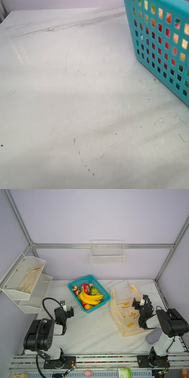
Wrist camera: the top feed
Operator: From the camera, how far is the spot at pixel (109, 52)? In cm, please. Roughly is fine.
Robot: 27 centimetres
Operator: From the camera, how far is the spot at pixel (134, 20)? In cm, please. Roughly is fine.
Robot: 21 centimetres
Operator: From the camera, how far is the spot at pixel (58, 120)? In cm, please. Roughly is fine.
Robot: 20 centimetres
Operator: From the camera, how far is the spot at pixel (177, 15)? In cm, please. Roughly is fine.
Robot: 13 centimetres
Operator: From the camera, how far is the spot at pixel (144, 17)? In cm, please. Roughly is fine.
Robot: 18 centimetres
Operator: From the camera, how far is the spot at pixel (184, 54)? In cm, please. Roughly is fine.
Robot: 16 centimetres
